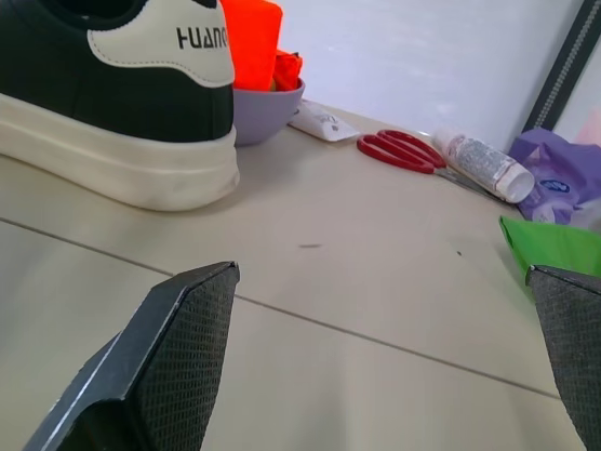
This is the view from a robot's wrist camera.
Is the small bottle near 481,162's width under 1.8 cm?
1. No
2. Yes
1

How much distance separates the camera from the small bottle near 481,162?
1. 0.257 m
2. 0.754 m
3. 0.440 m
3

